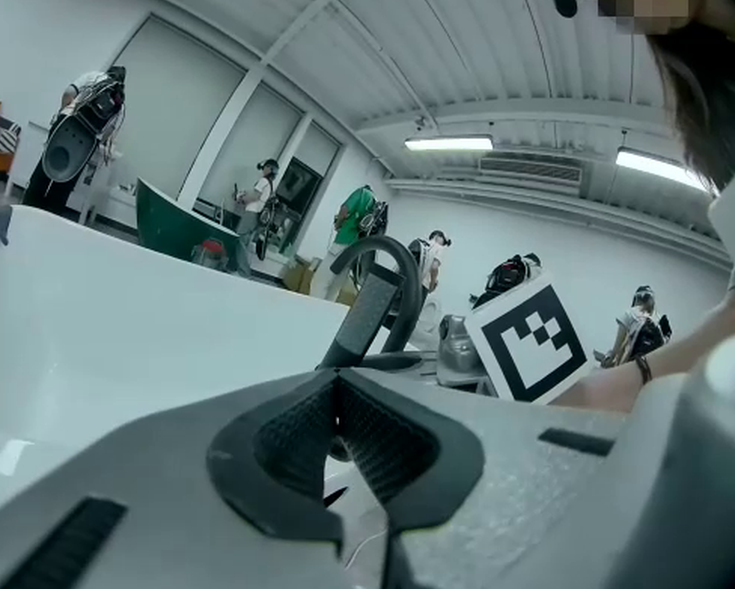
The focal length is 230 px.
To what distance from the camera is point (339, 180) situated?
3607mm

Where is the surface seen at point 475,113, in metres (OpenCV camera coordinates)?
(1.234, -1.861, 1.922)

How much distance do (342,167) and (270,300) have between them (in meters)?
3.49

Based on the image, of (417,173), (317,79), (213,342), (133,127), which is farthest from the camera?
(417,173)

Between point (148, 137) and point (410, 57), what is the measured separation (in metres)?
3.21

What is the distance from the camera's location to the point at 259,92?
2211mm

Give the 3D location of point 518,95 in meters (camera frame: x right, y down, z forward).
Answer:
(1.605, -1.864, 1.586)

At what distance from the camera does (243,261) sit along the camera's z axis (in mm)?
2664

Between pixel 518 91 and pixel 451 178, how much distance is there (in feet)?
6.38

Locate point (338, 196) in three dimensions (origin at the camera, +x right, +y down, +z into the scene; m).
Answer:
(-0.488, -1.705, 3.727)

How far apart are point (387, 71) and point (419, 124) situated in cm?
73.0

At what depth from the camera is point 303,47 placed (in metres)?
1.73

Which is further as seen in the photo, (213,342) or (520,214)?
(520,214)

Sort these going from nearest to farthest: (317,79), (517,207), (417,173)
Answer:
(317,79)
(517,207)
(417,173)

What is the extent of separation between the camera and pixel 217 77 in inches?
68.61

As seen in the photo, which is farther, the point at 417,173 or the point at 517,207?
the point at 417,173

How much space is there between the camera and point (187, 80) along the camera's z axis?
5.017ft

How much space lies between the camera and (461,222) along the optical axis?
12.067ft

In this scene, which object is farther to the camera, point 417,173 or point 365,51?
point 417,173

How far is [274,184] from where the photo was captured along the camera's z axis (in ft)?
9.54

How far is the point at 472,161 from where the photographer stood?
10.031ft

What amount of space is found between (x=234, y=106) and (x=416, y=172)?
3.48 meters

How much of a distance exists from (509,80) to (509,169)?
1.20m
